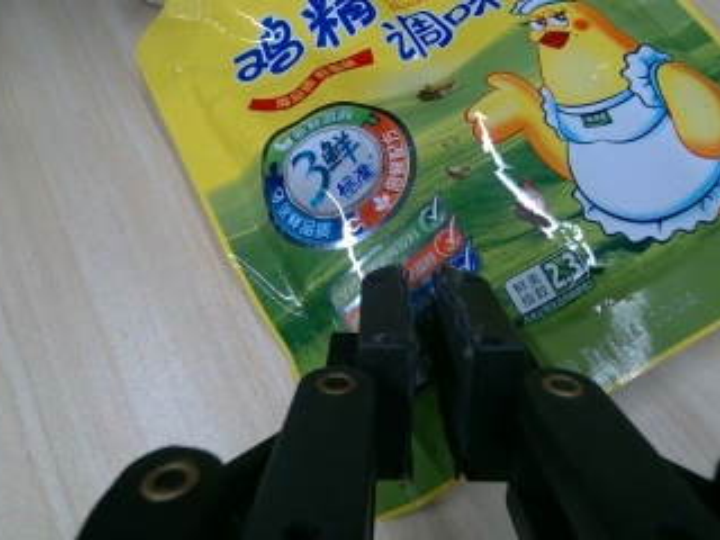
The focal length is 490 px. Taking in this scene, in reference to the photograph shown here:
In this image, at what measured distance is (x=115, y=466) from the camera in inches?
4.73

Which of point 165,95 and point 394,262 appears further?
point 165,95

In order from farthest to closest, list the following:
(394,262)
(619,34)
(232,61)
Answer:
(232,61), (619,34), (394,262)

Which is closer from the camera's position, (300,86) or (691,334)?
(691,334)

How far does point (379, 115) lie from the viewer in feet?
0.411

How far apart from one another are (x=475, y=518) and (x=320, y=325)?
5.6 cm

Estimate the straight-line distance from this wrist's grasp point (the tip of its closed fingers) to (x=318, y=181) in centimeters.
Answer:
3.8

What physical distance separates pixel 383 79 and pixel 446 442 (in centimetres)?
9.5

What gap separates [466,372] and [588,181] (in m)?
0.065

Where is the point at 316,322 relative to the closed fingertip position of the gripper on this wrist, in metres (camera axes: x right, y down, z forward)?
(-0.021, 0.004, 0.002)

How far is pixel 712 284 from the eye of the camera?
11.0 centimetres

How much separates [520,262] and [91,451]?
11.4cm

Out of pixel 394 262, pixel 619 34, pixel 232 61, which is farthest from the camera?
pixel 232 61

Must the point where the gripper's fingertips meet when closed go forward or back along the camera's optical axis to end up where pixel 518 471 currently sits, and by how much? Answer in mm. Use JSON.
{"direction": "back", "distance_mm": 43}

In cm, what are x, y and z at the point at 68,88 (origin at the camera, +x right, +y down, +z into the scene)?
(-10.0, -6.2, 16.8)

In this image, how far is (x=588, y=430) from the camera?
5.8 centimetres

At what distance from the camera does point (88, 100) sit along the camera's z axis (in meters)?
0.166

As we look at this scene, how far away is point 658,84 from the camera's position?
119mm

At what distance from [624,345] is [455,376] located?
0.055 metres

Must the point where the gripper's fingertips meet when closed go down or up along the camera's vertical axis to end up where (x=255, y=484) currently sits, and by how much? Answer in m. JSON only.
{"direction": "down", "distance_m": 0.019}

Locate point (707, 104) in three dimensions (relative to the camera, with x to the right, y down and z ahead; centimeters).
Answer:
(8.5, -4.1, 11.7)

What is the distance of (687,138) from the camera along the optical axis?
0.114 m

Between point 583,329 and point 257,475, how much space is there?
0.078 m

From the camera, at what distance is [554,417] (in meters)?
0.061

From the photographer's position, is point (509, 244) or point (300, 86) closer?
point (509, 244)

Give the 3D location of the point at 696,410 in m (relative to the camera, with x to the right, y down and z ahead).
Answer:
(0.080, 0.033, 0.113)

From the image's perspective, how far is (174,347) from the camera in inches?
5.13
